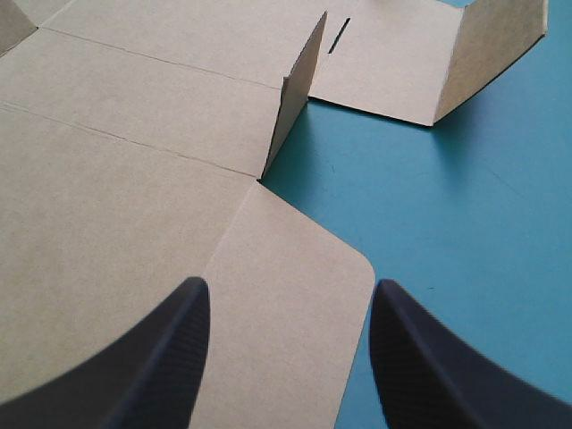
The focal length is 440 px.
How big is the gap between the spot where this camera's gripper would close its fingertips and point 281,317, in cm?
13.7

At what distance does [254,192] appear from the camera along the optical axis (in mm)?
309

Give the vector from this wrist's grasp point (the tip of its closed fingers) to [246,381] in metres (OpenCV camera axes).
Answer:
(-0.022, 0.066, 0.110)

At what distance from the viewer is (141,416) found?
2.74 inches

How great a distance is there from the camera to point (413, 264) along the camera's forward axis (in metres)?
0.275

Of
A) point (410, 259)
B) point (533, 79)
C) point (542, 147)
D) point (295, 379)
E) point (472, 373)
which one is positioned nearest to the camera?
point (472, 373)

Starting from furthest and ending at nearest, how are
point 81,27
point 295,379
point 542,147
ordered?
point 81,27 → point 542,147 → point 295,379

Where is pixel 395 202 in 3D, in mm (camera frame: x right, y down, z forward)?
(76, 6, 304)

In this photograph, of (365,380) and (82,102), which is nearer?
(365,380)

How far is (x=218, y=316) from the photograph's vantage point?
25.4 cm

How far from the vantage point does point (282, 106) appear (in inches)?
10.81

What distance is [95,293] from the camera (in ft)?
0.862

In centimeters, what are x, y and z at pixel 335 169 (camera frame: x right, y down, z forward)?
(3.7, -1.8, 32.3)

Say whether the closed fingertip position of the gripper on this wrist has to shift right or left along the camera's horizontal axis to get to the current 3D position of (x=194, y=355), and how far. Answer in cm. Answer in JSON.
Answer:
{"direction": "left", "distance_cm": 2.3}

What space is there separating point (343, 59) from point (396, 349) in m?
0.342

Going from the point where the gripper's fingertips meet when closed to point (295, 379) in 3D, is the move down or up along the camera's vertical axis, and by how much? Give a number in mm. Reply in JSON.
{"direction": "down", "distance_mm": 65}

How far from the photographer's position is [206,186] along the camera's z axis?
0.313 meters

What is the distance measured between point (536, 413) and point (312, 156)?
0.898 ft

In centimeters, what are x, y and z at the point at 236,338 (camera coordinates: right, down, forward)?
(-2.7, 8.0, 24.6)

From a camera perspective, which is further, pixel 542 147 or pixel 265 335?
pixel 542 147

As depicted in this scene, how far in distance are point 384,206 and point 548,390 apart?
5.37 inches

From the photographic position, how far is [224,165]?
32.4 cm

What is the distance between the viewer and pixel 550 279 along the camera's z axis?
269 mm

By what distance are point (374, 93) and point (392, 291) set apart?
0.947ft

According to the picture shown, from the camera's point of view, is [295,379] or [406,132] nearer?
[295,379]

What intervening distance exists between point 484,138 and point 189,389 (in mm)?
308

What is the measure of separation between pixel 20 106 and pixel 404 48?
13.21 inches
